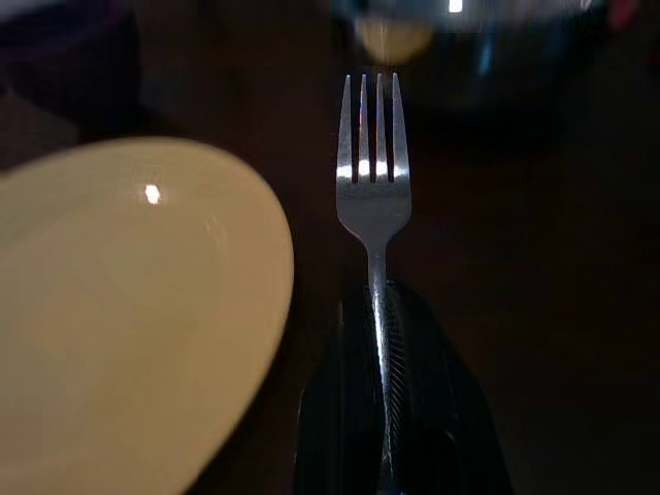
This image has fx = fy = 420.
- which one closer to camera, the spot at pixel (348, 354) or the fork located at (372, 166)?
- the spot at pixel (348, 354)
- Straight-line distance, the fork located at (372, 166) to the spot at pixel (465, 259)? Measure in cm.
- approx. 6.5 centimetres
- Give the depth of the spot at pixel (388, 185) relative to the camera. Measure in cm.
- approx. 12.4 centimetres
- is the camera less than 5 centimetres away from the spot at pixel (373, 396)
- no
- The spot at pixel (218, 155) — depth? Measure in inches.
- approx. 8.0 inches
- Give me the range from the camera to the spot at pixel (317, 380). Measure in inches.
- approx. 3.0 inches
